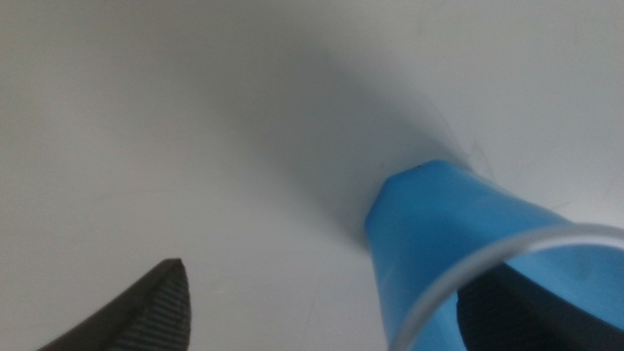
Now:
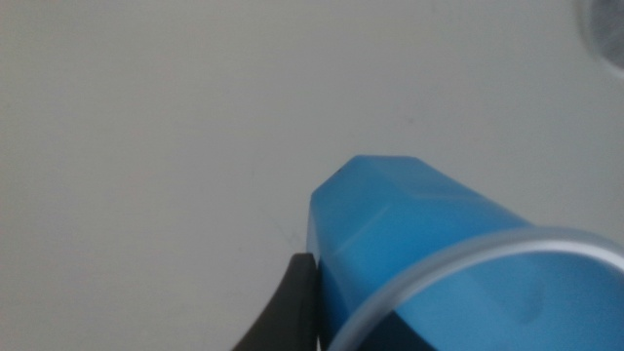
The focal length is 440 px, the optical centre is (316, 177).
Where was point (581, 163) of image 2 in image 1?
out of view
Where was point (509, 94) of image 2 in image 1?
out of view
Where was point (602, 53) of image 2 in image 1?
out of view
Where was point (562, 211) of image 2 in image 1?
out of view
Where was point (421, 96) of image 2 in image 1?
out of view
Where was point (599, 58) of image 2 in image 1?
out of view
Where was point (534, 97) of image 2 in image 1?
out of view
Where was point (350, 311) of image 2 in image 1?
on the gripper
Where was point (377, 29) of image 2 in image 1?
out of view
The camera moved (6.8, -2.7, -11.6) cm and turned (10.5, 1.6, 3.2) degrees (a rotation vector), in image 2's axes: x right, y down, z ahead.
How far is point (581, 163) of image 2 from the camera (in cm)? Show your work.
In image 1: out of view, so can't triangulate
Estimated depth ~ 29.4 cm
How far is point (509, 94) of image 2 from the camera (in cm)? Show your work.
In image 1: out of view, so can't triangulate
Estimated depth ~ 28.1 cm
